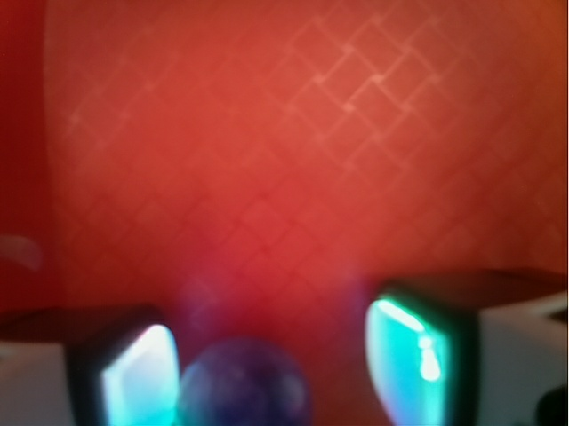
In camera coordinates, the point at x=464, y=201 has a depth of 64 millimeters.
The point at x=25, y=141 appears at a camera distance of 63 millimeters.
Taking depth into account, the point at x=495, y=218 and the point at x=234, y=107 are 64 millimeters apart.
